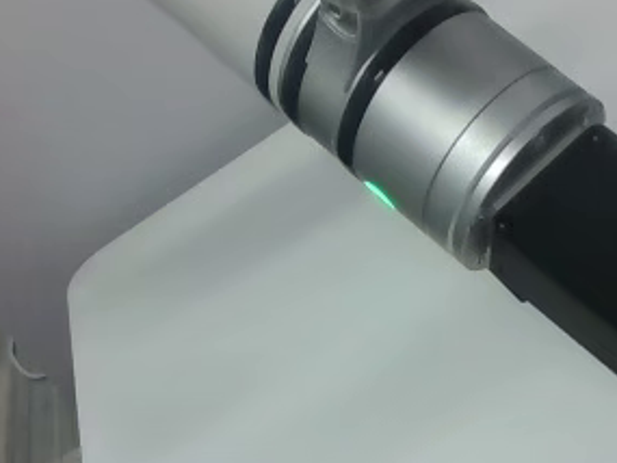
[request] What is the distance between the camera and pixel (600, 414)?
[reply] 18 inches
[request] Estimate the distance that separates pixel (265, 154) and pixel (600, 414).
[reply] 14 inches
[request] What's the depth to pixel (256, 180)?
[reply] 29 inches
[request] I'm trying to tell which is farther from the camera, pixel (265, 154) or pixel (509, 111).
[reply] Pixel (265, 154)
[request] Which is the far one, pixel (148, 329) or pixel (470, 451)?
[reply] Pixel (148, 329)
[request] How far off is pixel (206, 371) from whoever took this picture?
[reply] 24 inches
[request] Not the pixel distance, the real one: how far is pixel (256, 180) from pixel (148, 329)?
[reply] 5 inches
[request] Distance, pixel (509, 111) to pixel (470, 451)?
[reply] 7 inches
